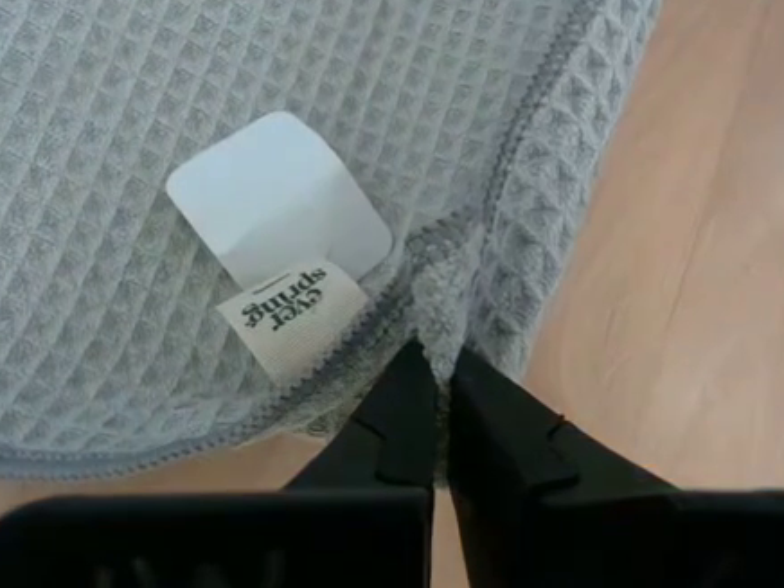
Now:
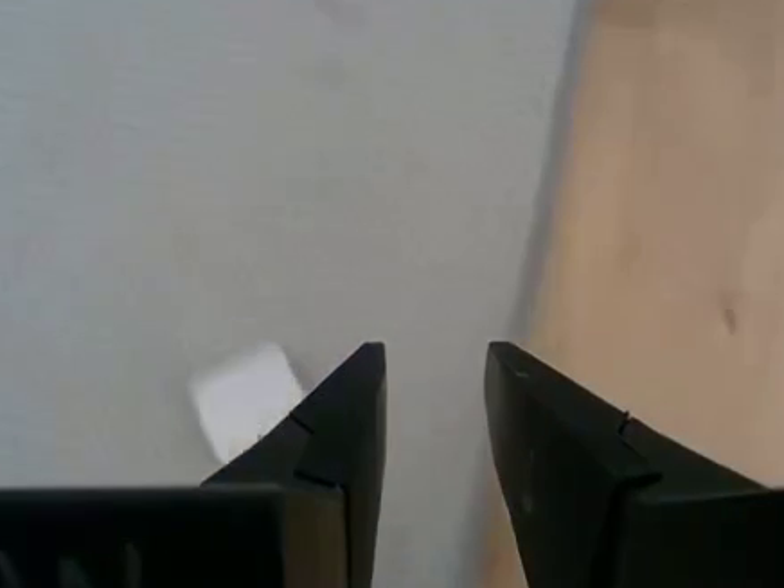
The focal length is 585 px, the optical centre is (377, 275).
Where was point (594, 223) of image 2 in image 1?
[698, 132]
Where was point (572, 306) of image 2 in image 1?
[660, 223]
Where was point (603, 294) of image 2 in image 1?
[693, 217]
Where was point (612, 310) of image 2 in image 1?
[699, 238]
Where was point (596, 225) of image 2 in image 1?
[700, 134]
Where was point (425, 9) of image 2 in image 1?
out of view
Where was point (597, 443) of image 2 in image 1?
on the gripper
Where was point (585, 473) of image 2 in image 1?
on the gripper
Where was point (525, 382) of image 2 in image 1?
on the gripper
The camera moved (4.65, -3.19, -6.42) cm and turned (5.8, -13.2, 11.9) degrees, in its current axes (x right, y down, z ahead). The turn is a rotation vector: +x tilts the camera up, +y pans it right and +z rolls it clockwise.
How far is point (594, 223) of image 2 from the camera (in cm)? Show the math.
Same point in image 1: (698, 132)
Lens distortion: small
Without the rotation = (698, 132) rotated by (-5.8, 13.2, -11.9) degrees = (850, 89)
Parallax in x = 850 − 594 = 256 px
Pixels from centre = 850 − 377 = 473 px
Depth = (focal length × move right − pixels from centre × move ahead) ÷ parallax = (585 × 4.65 − 473 × (-6.42)) ÷ 256 = (2720.25 − (-3036.66)) ÷ 256 = 5756.91 ÷ 256 = 22.5 cm
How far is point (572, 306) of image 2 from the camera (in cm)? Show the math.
Same point in image 1: (660, 223)
Lens distortion: small
Without the rotation = (660, 223) rotated by (-5.8, 13.2, -11.9) degrees = (832, 198)
Parallax in x = 832 − 572 = 260 px
Pixels from centre = 832 − 377 = 455 px
Depth = (focal length × move right − pixels from centre × move ahead) ÷ parallax = (585 × 4.65 − 455 × (-6.42)) ÷ 260 = (2720.25 − (-2921.1)) ÷ 260 = 5641.35 ÷ 260 = 21.7 cm
